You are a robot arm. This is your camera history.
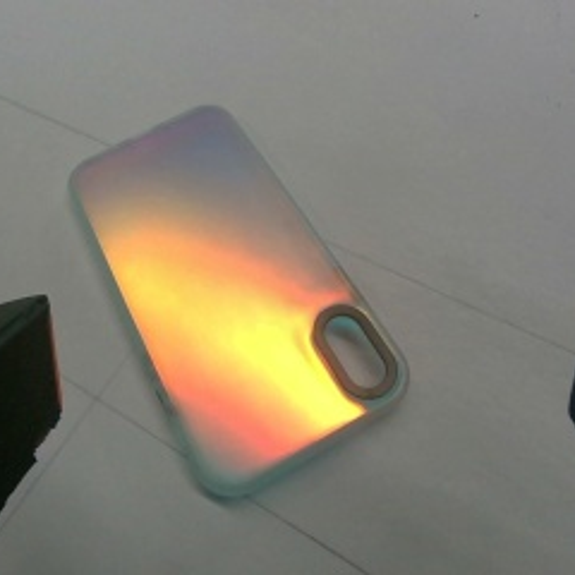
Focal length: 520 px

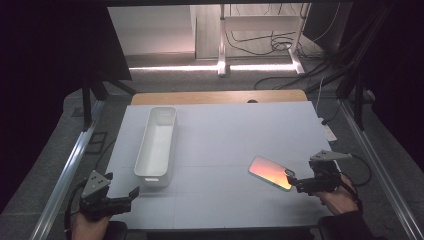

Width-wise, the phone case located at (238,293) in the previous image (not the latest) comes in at 7.9cm.
